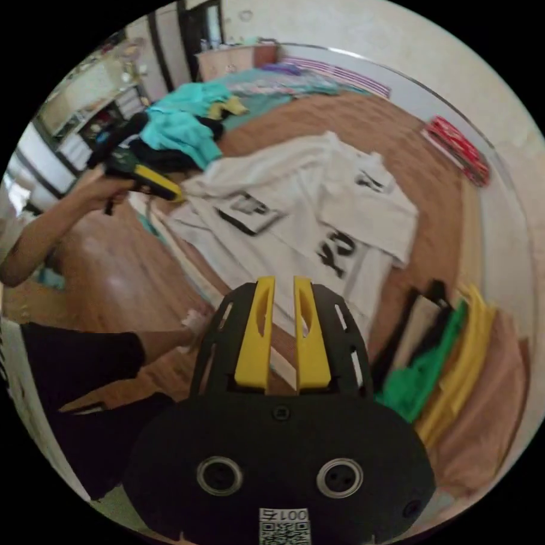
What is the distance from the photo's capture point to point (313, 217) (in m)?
0.402

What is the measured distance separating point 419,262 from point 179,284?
1271mm

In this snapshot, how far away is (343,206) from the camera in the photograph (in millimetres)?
414

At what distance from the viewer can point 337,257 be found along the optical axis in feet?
1.214

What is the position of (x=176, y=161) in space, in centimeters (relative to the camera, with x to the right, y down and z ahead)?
(-31.3, -36.1, 42.8)

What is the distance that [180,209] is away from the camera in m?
0.395

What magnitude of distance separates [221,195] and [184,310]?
2.823 ft

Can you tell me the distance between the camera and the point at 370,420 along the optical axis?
36 millimetres

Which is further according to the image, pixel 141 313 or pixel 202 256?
pixel 141 313

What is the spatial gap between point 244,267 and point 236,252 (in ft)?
0.135

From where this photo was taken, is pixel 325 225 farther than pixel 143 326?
No

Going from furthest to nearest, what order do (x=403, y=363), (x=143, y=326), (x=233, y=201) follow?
(x=143, y=326) → (x=233, y=201) → (x=403, y=363)

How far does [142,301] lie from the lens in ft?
3.377

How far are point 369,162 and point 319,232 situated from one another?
1.354 ft

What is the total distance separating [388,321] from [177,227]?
565mm

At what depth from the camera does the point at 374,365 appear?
0.302m

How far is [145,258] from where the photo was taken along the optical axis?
3.669 feet

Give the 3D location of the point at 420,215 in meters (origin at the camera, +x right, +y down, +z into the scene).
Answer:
(0.522, -0.210, 0.439)

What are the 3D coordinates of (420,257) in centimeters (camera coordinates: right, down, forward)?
(44.0, -5.0, 38.3)

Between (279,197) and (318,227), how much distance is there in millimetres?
139

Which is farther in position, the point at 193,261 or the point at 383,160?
the point at 383,160

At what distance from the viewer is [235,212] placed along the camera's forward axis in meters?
0.419

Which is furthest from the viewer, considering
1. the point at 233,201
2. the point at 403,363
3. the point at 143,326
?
the point at 143,326
